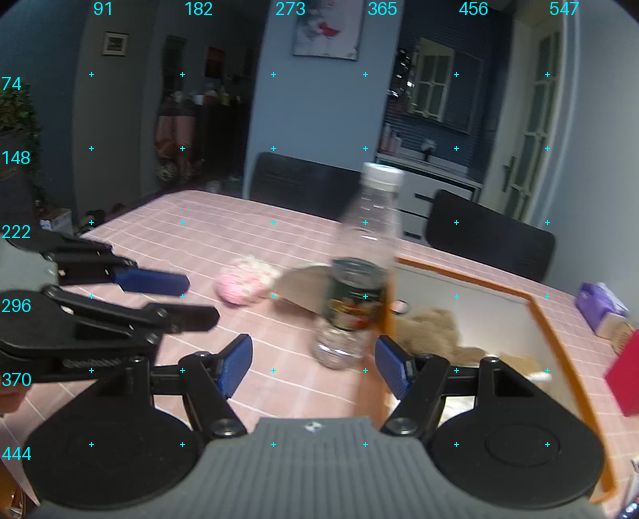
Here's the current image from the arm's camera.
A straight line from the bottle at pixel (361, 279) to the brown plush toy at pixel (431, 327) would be 82 mm long.
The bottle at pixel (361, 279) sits 281 mm from the camera.
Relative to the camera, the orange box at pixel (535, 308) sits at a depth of 312 mm.
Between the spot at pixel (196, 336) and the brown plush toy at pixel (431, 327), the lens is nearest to the brown plush toy at pixel (431, 327).
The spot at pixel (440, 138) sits 2205 mm from the camera.
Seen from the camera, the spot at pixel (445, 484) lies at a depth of 35 mm.
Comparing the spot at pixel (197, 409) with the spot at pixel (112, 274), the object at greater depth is the spot at pixel (112, 274).
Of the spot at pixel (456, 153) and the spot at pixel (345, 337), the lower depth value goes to the spot at pixel (345, 337).
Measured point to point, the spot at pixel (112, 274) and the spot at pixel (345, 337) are 237 mm apart.
